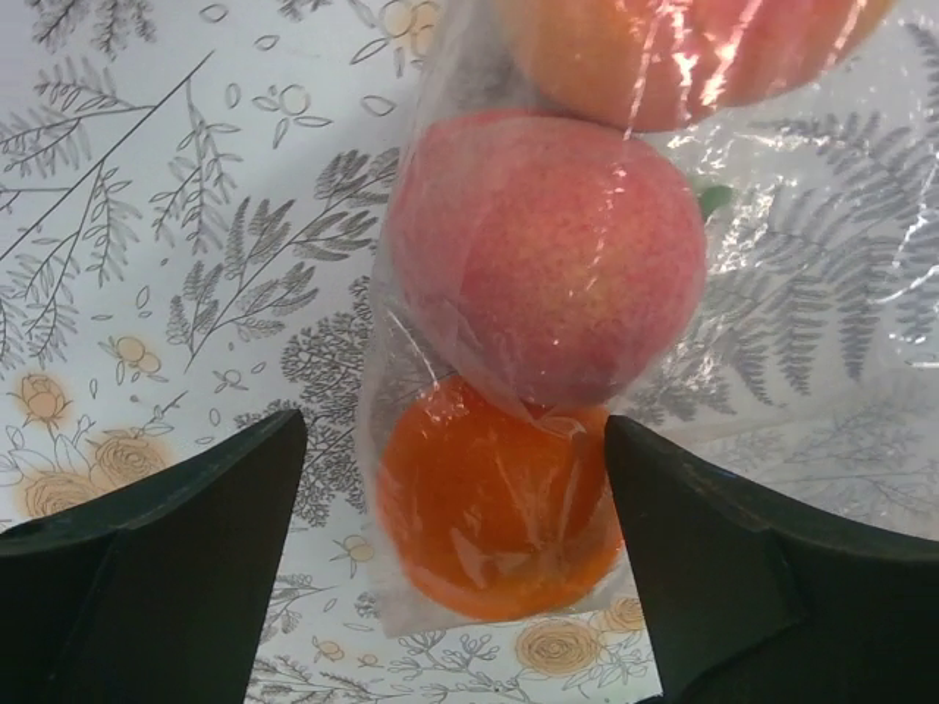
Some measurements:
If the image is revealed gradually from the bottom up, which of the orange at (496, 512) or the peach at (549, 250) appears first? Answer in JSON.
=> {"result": "the orange"}
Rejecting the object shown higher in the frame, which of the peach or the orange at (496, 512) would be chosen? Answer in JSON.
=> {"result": "the orange"}
